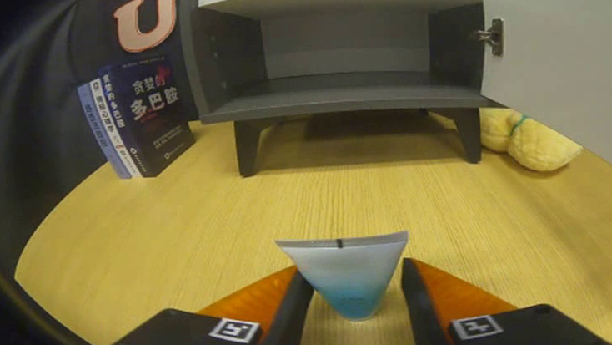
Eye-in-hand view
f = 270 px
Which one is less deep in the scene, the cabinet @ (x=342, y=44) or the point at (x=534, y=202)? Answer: the point at (x=534, y=202)
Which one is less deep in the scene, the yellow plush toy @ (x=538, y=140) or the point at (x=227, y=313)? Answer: the point at (x=227, y=313)
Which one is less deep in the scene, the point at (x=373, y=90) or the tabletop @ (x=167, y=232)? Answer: the tabletop @ (x=167, y=232)
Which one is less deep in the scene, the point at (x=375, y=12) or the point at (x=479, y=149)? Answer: the point at (x=479, y=149)
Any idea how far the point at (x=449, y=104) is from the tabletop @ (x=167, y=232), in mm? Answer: 437 millimetres
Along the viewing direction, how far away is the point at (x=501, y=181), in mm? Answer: 318 millimetres
